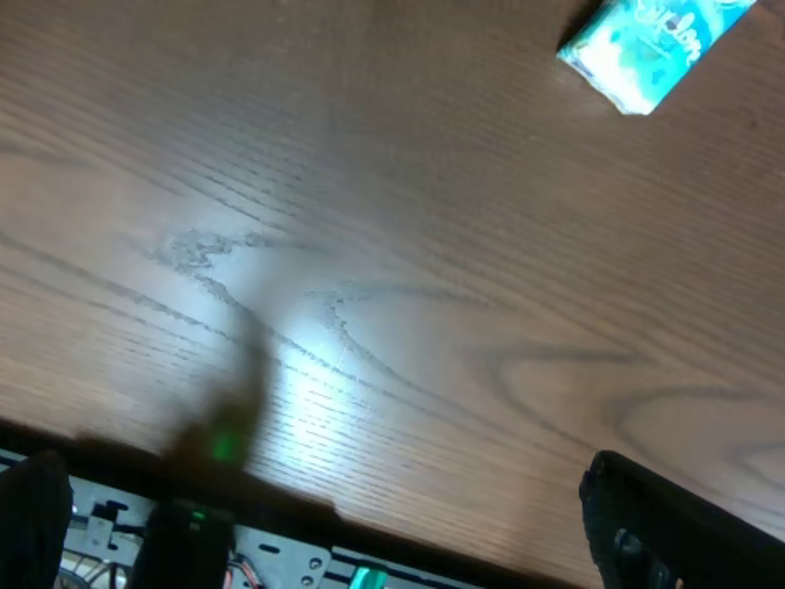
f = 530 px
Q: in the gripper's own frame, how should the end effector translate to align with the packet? Right: 15.1 cm; up: 7.2 cm
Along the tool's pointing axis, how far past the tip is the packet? 20.2 cm
